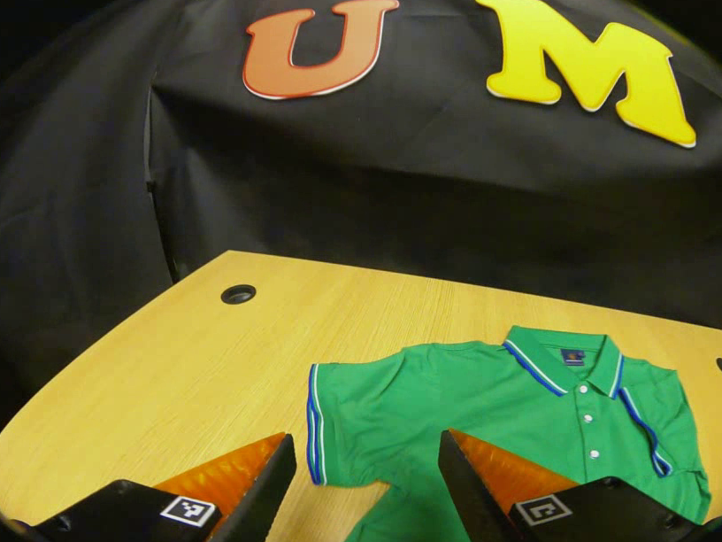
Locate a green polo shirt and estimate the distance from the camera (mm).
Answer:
[475,408], 209 mm

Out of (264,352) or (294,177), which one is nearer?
(264,352)

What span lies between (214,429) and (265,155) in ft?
1.664

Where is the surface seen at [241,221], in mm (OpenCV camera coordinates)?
(-264, -127, 586)

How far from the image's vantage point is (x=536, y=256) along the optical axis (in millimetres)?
437

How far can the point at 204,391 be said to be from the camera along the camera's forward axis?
0.247m

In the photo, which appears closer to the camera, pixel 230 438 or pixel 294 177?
pixel 230 438

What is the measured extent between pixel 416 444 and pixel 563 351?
8.77 inches

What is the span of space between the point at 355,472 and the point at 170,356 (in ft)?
0.910

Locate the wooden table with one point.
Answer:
[174,382]

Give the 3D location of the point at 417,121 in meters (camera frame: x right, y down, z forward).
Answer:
(0.085, -0.264, 0.379)

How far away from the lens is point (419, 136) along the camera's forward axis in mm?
391

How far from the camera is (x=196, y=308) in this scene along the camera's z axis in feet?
1.267

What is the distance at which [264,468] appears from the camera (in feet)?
0.272

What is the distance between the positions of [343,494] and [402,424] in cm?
8.3

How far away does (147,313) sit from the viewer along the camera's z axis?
366mm

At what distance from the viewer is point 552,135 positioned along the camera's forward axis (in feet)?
1.057

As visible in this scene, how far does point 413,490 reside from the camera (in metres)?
0.140

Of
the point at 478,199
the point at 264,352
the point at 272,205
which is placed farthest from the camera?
the point at 272,205
